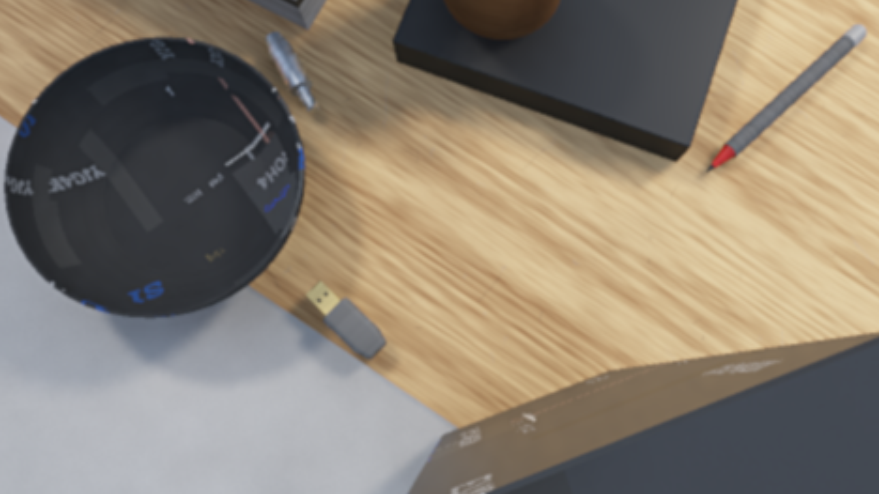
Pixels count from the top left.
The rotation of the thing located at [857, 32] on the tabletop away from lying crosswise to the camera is 42°.
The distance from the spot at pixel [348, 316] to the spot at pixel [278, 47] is 11.7cm.
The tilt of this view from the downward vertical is 12°.
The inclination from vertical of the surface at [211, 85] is 43°.
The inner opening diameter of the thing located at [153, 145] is 10.5cm.
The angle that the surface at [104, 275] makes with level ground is 46°.
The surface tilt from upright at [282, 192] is 49°.
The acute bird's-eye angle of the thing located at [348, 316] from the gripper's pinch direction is 42°.
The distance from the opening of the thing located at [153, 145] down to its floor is 2.9cm.
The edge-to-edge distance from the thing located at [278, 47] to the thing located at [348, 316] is 7.3cm.
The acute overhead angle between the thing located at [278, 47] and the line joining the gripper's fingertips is 59°.
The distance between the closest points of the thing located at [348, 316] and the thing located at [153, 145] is 1.9cm.
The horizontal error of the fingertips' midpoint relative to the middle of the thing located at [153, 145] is 17.2cm.
